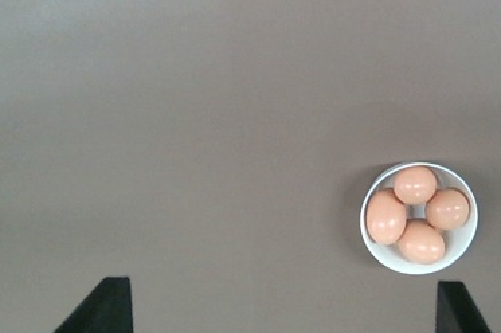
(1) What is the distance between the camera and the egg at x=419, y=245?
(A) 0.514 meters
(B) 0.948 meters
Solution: (A)
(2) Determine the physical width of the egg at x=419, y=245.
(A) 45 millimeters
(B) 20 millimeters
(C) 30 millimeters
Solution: (A)
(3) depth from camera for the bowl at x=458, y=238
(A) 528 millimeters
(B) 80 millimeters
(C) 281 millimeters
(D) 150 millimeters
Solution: (A)
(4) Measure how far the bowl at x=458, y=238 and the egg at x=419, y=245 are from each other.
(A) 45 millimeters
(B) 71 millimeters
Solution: (A)
